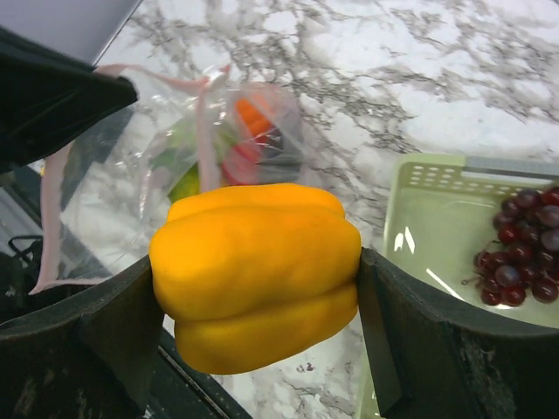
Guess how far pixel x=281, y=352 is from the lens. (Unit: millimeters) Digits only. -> 125
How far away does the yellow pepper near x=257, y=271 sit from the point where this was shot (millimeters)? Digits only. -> 114
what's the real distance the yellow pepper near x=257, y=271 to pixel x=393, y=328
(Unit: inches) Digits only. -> 1.8
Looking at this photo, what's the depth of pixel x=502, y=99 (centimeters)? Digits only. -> 40.5
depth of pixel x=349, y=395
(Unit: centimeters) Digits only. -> 38.9
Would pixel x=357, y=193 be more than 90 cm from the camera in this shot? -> no
